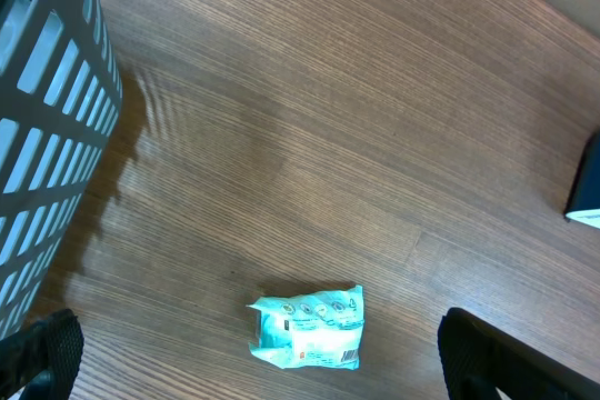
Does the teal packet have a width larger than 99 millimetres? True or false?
false
